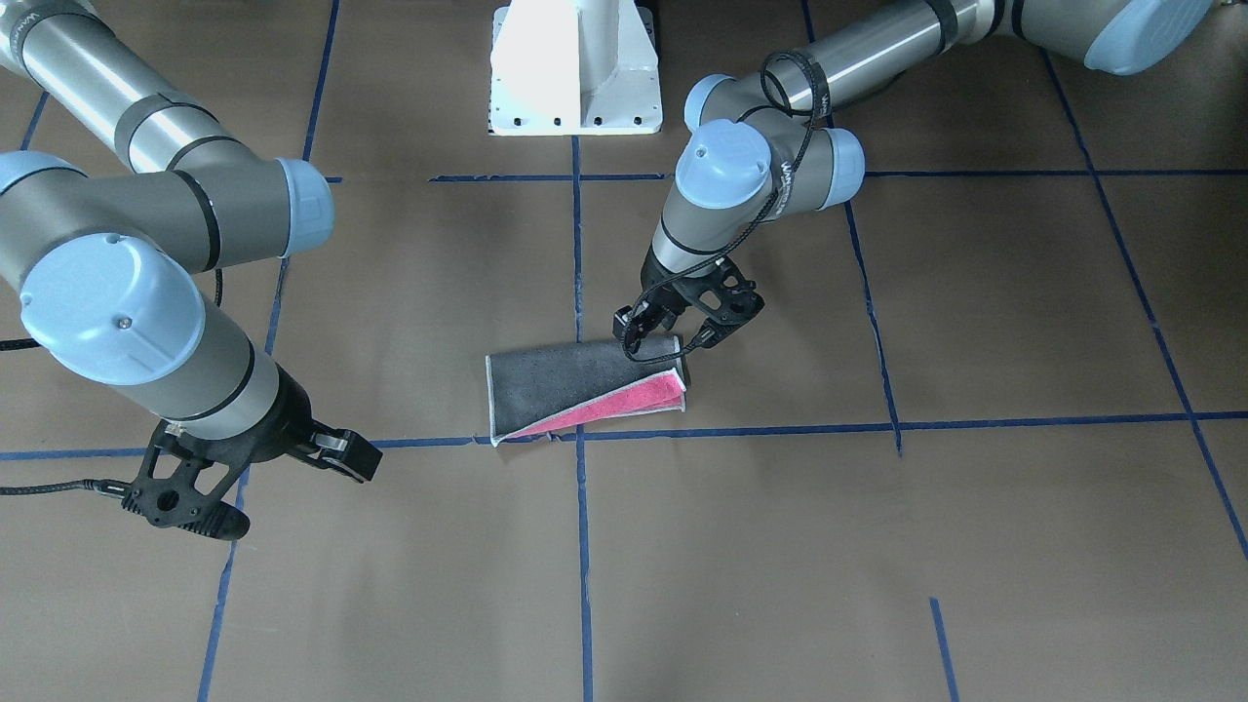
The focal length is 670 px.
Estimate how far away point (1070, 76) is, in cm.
112.7
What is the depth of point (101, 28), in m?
0.59
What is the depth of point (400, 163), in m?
1.00
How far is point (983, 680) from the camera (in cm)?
74.1
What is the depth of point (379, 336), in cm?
88.1
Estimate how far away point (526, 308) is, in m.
0.90
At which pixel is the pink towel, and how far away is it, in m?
(536, 390), 0.850 m
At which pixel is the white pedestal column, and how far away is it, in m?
(559, 66), 1.005 m
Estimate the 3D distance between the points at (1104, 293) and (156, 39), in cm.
148.7
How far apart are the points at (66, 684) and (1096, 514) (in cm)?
117.1
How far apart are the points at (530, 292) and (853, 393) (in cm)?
45.1
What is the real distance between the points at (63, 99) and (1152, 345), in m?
1.26
